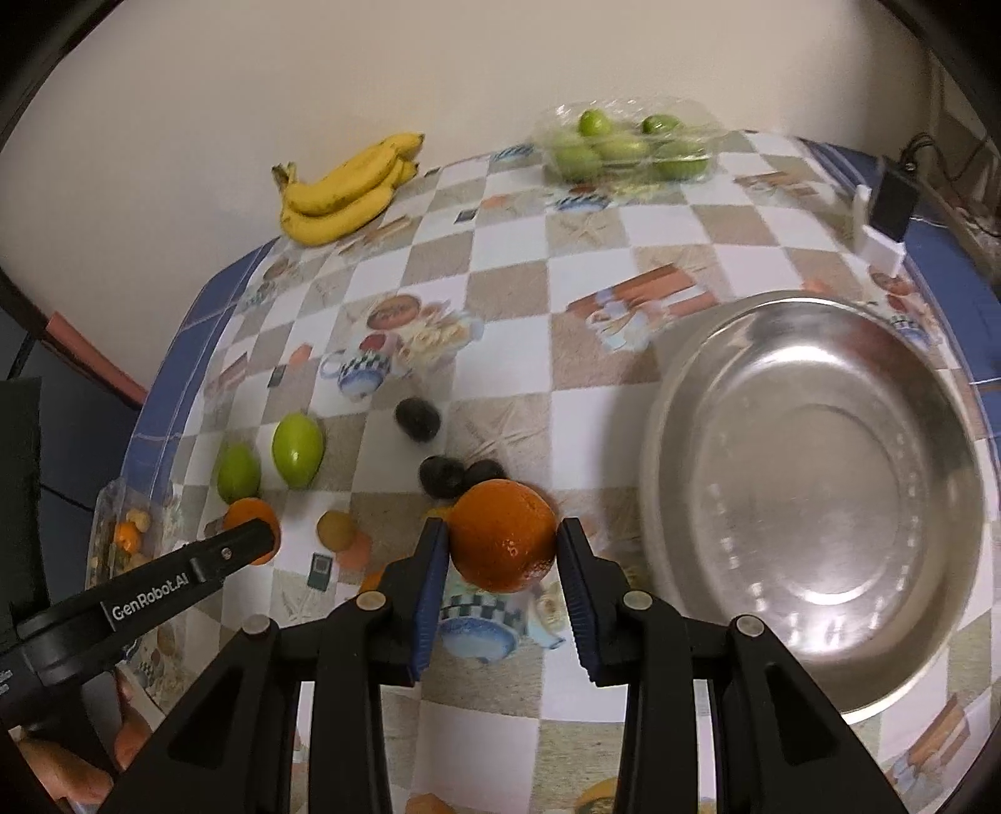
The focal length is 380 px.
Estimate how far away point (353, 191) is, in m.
0.375
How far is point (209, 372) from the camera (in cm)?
39.5
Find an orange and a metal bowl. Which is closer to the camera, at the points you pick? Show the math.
Orange: at (502, 530), depth: about 11.7 cm
Metal bowl: at (811, 481), depth: about 15.6 cm
Comparison: 11.7 < 15.6
Closer to the camera: orange
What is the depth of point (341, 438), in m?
0.267
